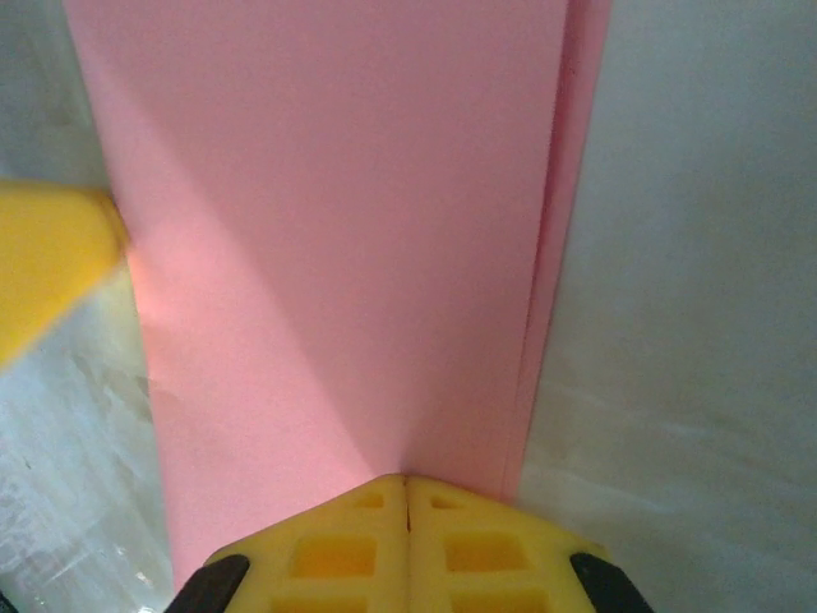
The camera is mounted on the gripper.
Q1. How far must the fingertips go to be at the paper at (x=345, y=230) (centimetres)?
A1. 5.1 centimetres

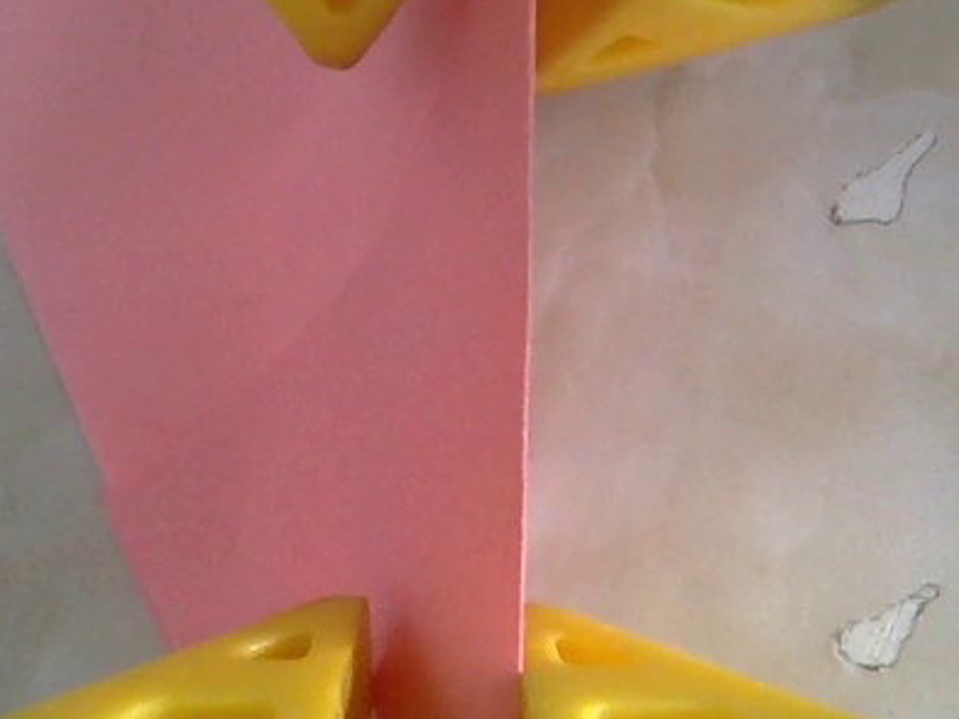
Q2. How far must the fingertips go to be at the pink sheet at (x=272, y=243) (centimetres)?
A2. 5.3 centimetres

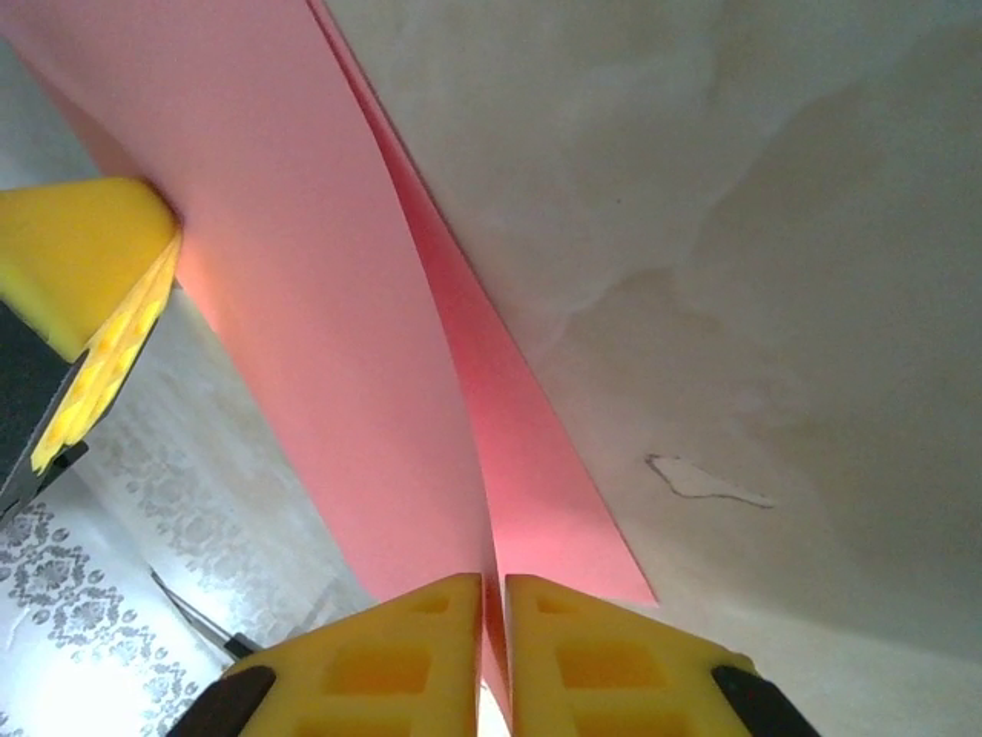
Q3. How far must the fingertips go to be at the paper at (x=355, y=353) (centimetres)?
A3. 5.4 centimetres

